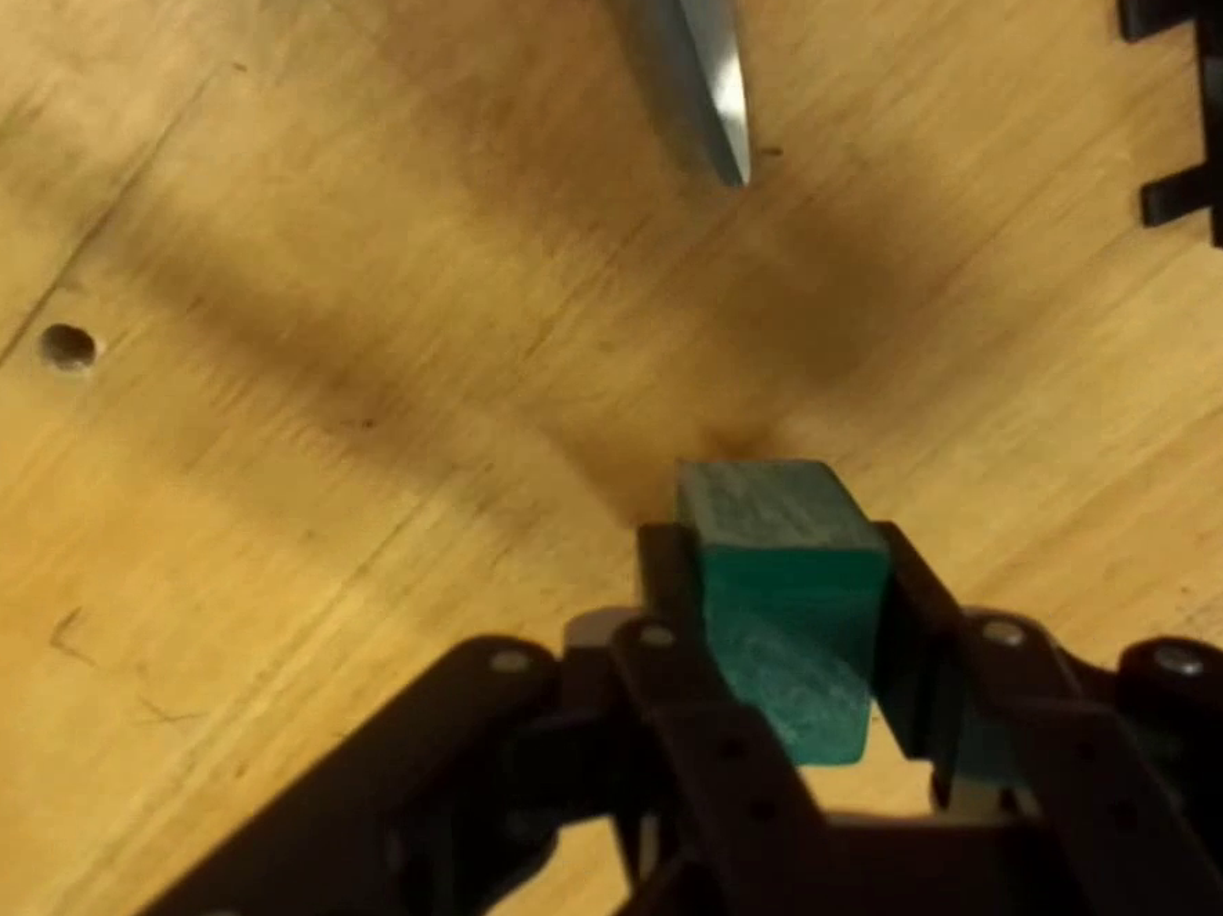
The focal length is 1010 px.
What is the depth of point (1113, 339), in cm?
19.7
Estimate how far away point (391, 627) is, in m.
0.214
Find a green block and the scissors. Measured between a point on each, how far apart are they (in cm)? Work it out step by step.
Green block: pixel (789, 626), depth ≈ 15.4 cm
Scissors: pixel (705, 60), depth ≈ 16.1 cm
Gap across the image ≈ 9.0 cm
Depth gap = 16.1 − 15.4 = 0.7 cm
Total distance = √(gap across the image² + depth gap²) = √(9.0² + 0.7²) = 9.0 cm
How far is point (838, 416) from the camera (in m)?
0.200
